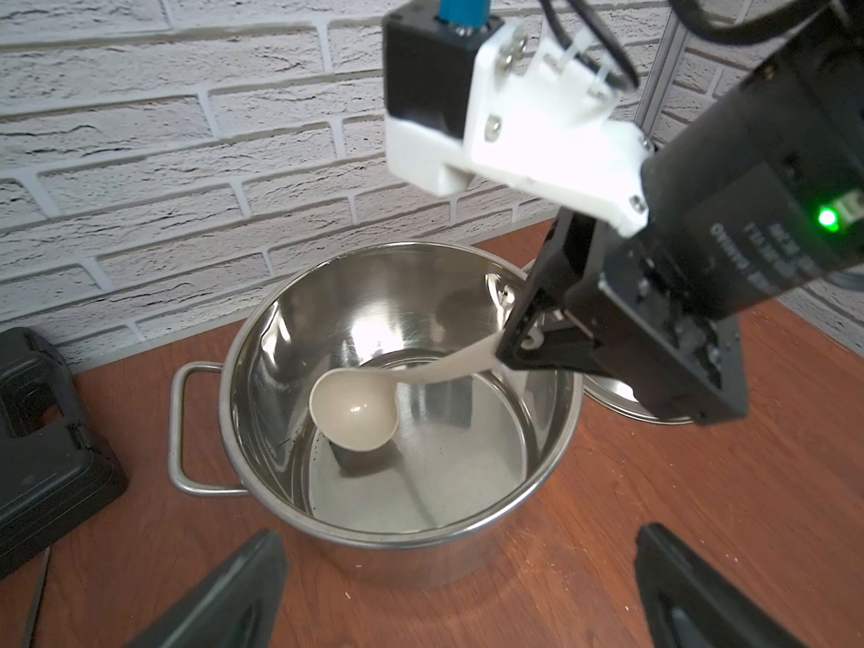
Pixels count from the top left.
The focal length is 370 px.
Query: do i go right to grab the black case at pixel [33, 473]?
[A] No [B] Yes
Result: [A] No
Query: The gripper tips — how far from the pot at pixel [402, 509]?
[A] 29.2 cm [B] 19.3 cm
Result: [A] 29.2 cm
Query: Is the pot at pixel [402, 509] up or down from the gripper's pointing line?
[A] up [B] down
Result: [B] down
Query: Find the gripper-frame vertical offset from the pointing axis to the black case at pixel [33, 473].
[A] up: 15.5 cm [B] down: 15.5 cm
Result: [B] down: 15.5 cm
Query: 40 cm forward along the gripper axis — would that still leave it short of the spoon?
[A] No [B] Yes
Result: [A] No
